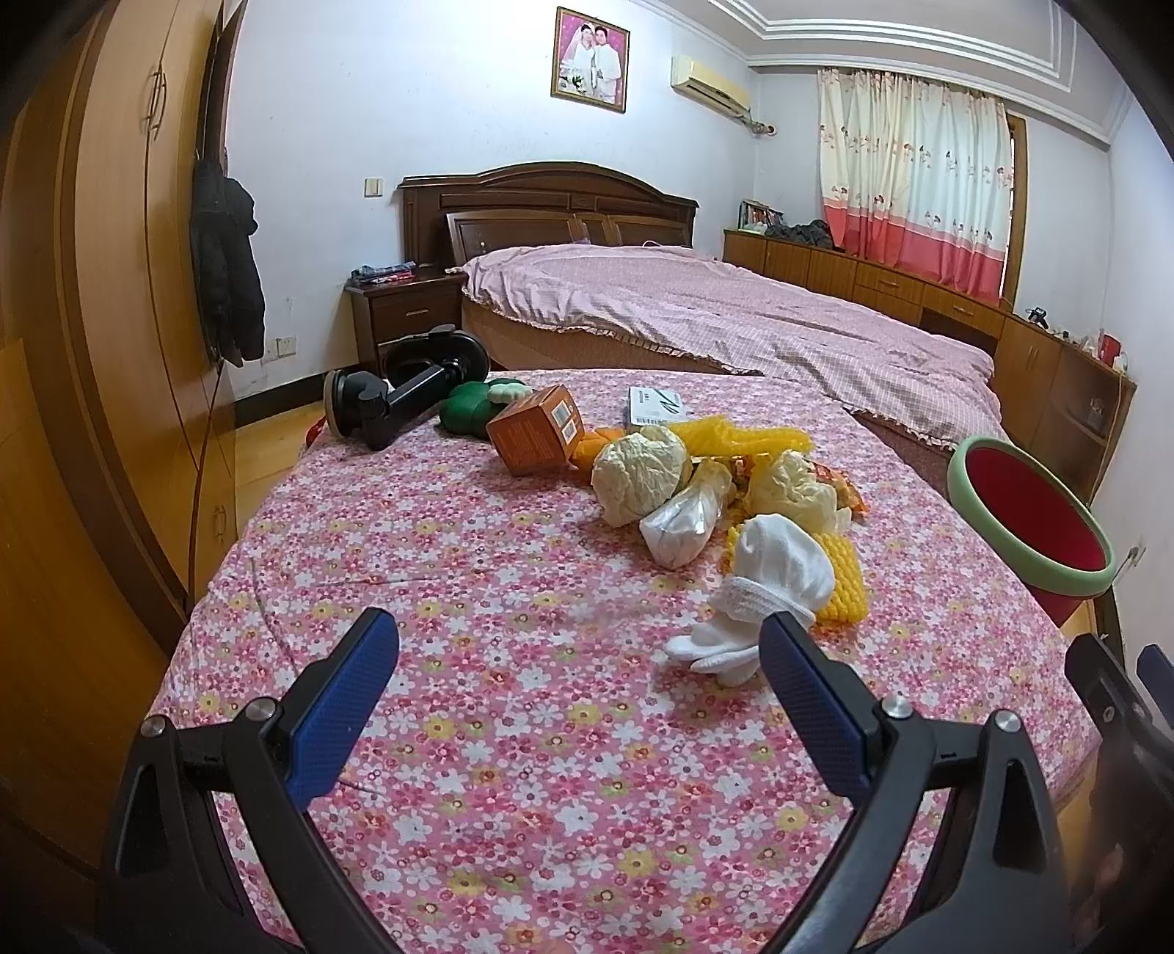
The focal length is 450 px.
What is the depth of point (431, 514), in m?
0.278
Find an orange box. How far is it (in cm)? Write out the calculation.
Pixel: (536, 435)
Opposite edges: (499, 454), (579, 413)
Size in pixels = √((579 − 499)² + (454 − 413)²) = 90 px
Real size ≈ 6.4 cm
Distance = focal length × real size / size in pixels = 450 × 6.4 / 90 = 32.0 cm
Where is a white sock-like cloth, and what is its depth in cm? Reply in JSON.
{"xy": [780, 568], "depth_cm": 18.1}
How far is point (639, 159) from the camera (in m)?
2.319
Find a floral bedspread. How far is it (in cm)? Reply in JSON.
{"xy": [544, 780], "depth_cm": 14.4}
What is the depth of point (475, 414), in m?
0.366
